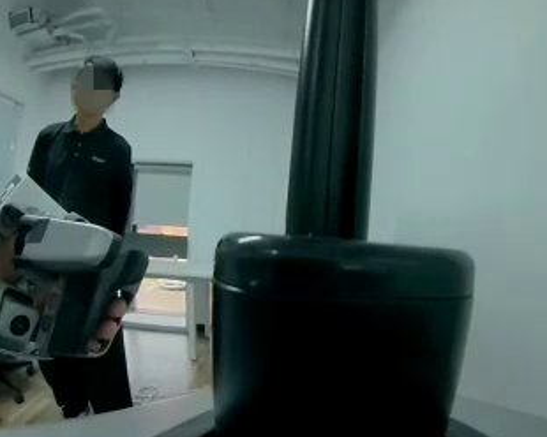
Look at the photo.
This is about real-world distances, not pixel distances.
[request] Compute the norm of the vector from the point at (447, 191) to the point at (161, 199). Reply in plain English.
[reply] From the point at (447, 191) to the point at (161, 199) it is 2.71 metres.
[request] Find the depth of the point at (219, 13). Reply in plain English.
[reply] The distance between the lens and the point at (219, 13) is 2.81 metres.
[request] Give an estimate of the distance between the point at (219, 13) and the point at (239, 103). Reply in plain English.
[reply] Between the point at (219, 13) and the point at (239, 103), the distance is 1.16 metres.
